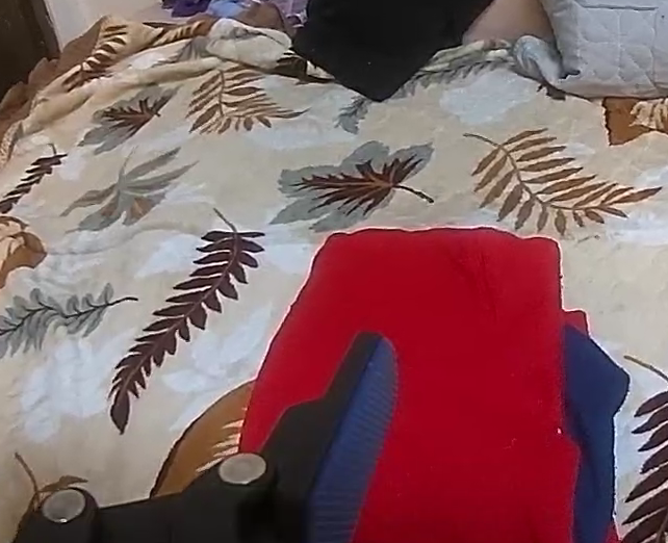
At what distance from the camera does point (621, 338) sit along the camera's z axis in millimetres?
408

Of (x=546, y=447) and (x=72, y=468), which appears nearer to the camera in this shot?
(x=546, y=447)

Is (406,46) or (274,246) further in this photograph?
(406,46)

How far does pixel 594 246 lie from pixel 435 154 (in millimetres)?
198

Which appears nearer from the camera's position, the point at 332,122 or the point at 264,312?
the point at 264,312

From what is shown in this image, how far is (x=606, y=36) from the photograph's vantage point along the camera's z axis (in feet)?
1.835

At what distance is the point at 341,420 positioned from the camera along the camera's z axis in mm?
103

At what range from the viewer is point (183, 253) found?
0.562 m

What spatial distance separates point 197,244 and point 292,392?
0.818 feet

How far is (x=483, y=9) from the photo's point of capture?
29.12 inches

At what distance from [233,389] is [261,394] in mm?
91

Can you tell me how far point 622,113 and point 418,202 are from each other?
0.749 feet

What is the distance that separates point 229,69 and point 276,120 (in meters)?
0.140

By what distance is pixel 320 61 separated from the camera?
757 millimetres

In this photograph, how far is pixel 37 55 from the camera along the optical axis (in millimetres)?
1341

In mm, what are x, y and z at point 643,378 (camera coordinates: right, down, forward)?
(195, 75, 376)

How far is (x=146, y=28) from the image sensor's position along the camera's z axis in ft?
3.016

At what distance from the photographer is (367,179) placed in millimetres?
607

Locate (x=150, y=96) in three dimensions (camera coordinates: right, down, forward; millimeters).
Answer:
(-260, -223, 827)

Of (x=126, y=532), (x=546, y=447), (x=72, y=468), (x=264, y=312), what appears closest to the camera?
(x=126, y=532)

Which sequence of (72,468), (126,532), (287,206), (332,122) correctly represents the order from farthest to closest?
(332,122) → (287,206) → (72,468) → (126,532)

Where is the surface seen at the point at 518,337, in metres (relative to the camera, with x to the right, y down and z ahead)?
(0.104, 0.039, 0.356)

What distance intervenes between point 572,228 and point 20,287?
1.685ft
